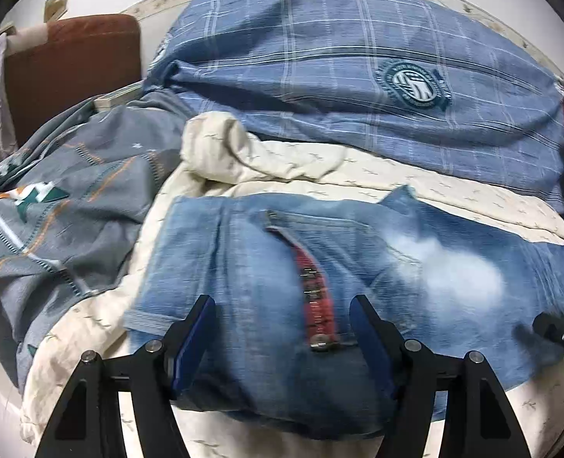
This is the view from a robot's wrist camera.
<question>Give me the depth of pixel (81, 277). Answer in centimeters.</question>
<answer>15.9</answer>
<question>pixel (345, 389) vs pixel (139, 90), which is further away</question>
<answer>pixel (139, 90)</answer>
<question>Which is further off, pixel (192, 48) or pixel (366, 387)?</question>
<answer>pixel (192, 48)</answer>
